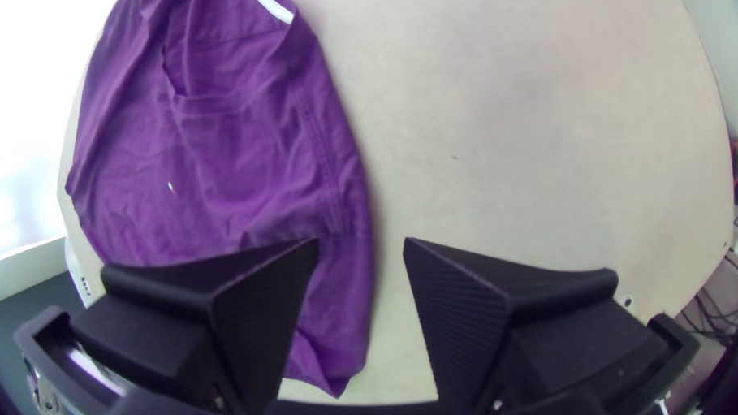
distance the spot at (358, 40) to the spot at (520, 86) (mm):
105
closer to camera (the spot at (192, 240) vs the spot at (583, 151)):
spot at (583, 151)
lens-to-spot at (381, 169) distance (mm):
172
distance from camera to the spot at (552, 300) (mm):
40
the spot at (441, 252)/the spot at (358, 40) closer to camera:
spot at (441, 252)
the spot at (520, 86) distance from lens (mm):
137
